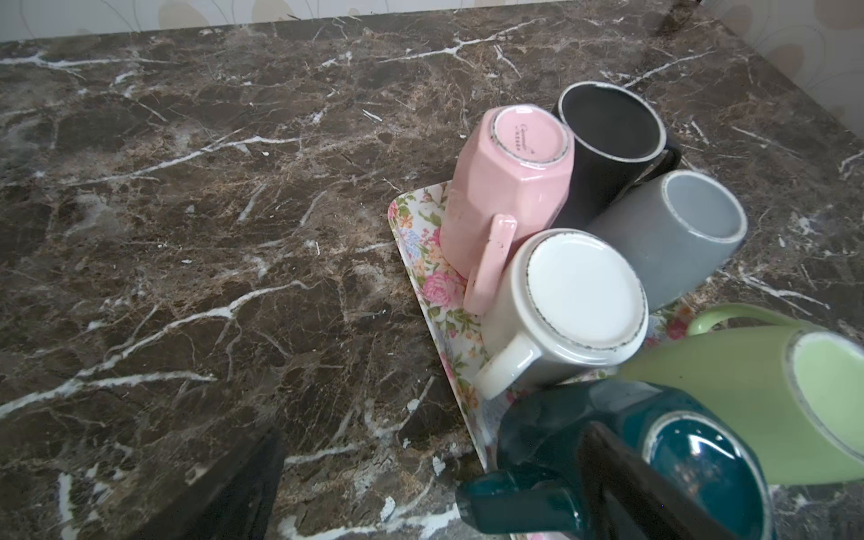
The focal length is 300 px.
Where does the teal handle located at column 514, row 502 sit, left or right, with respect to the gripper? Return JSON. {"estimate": "right"}
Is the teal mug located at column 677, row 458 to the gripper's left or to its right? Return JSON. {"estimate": "right"}
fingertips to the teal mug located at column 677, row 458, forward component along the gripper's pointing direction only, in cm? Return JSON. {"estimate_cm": 0.9}
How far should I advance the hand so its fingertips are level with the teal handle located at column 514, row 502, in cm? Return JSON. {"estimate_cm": 1.7}
